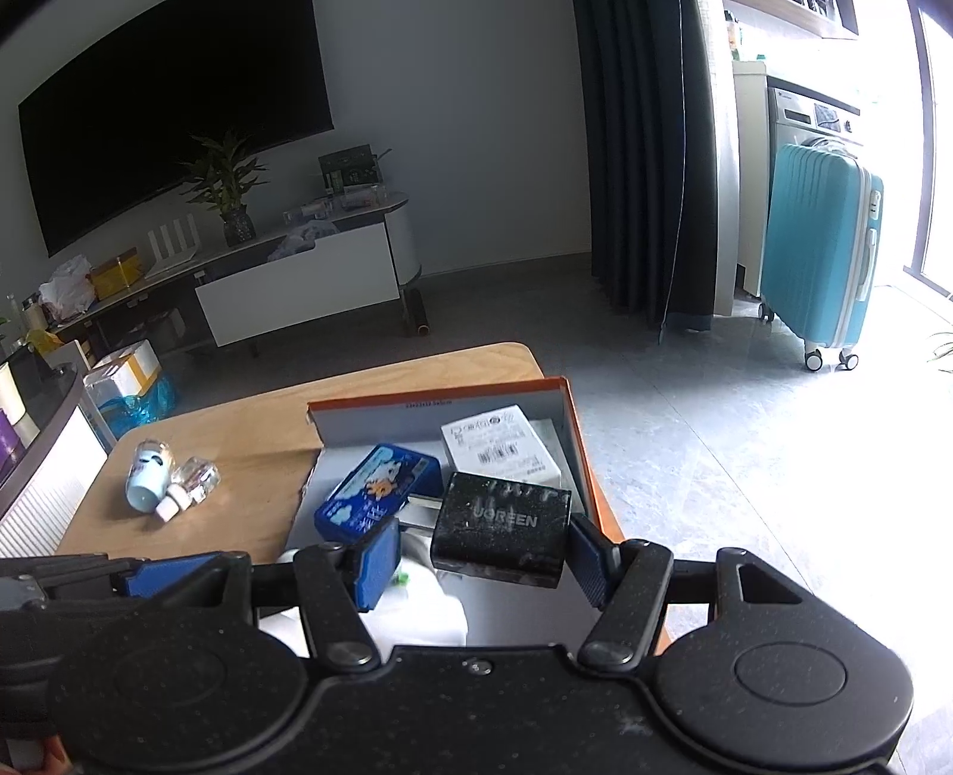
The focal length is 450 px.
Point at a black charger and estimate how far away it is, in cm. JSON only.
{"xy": [504, 528], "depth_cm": 12.7}
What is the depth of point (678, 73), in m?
0.738
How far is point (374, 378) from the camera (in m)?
0.489
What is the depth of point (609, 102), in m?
1.036
